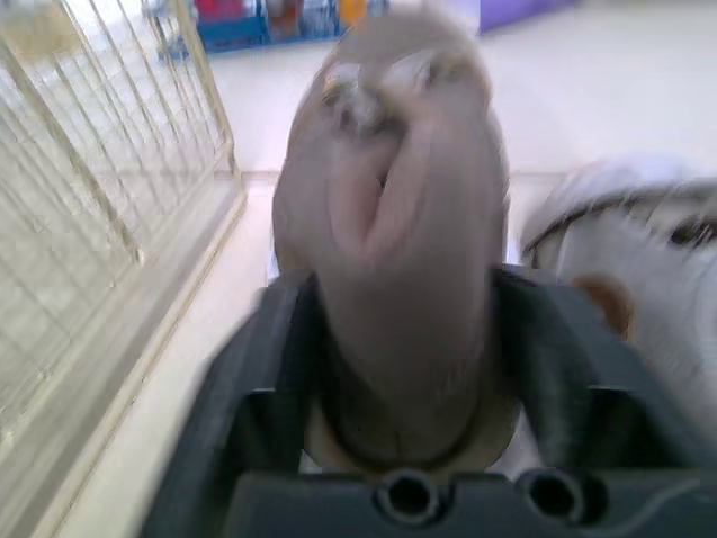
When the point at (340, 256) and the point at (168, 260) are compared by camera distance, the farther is the point at (168, 260).
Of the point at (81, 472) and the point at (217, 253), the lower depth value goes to the point at (81, 472).
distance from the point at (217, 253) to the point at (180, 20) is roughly ten centimetres
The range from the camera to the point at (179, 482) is six centimetres.
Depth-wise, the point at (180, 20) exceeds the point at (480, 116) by nine centimetres.
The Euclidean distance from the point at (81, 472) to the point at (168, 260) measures nine centimetres.
